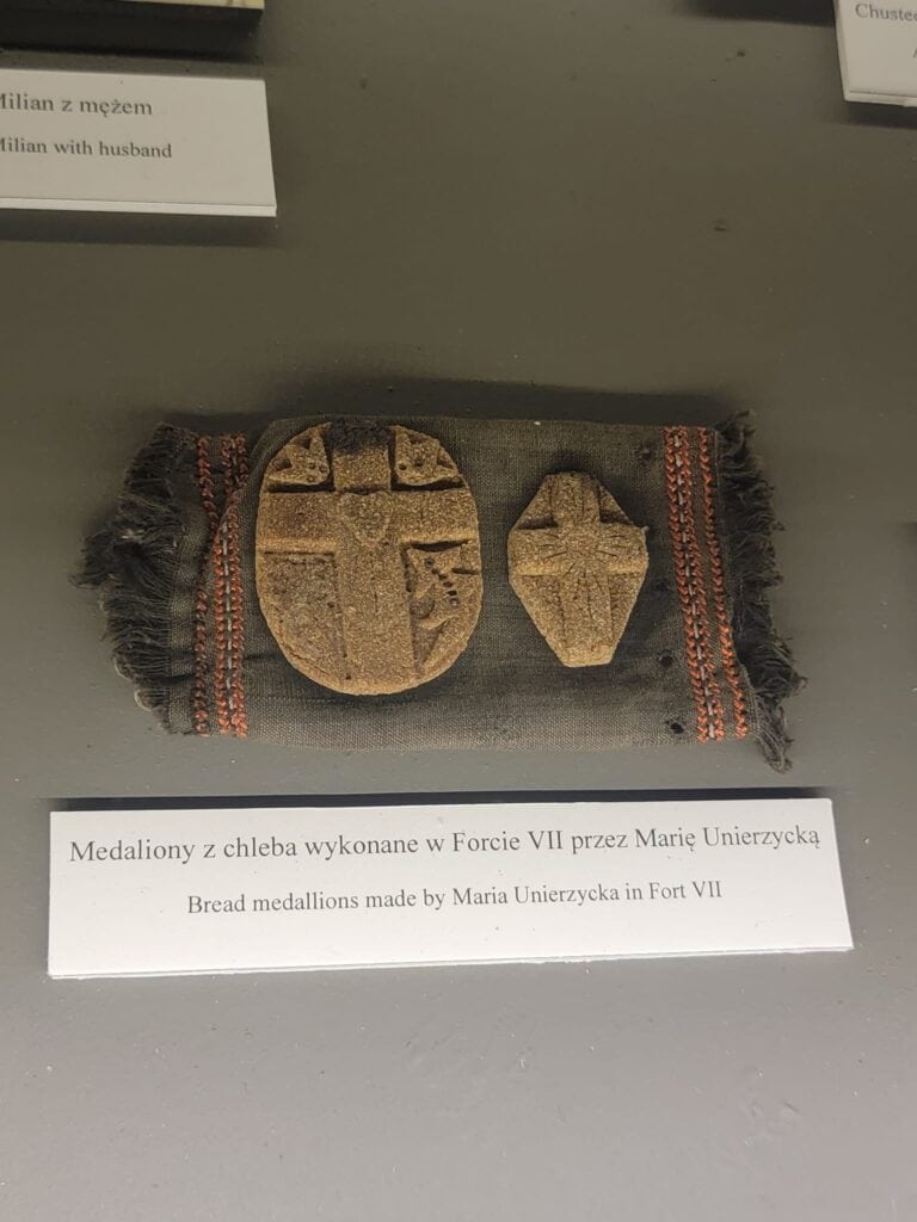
**Question:** At what distance from the camera does the folded textile appear? (Unit: mm) Answer in JSON.
**Answer:** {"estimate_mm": 293}

**Question:** What's the depth to pixel (529,371)? (Unit: mm) Answer in JSON.
**Answer:** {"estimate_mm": 313}

**Question:** From the camera, how far is pixel (562,187)? (Unit: mm) Answer in JSON.
**Answer:** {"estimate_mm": 322}

**Question:** What's the distance to pixel (577,238) from the camera position? (Unit: mm) Answer in JSON.
**Answer:** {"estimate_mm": 320}

